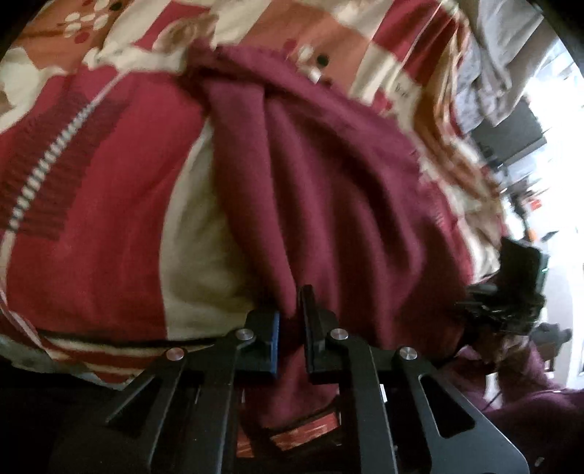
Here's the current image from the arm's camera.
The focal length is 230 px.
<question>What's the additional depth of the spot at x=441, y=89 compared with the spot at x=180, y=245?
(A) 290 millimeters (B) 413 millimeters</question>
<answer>(A) 290 millimeters</answer>
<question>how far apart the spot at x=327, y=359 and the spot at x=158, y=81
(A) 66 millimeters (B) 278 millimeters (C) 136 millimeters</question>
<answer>(B) 278 millimeters</answer>
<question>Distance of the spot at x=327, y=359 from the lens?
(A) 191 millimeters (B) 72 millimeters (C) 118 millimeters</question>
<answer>(B) 72 millimeters</answer>
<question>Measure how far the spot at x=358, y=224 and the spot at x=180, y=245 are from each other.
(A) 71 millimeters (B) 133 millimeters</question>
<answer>(B) 133 millimeters</answer>
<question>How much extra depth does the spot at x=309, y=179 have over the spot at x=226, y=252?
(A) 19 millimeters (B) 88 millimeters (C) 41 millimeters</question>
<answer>(C) 41 millimeters</answer>
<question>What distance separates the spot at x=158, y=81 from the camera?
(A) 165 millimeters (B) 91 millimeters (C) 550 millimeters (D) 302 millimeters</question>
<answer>(A) 165 millimeters</answer>
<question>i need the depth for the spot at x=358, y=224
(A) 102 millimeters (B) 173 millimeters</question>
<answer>(B) 173 millimeters</answer>
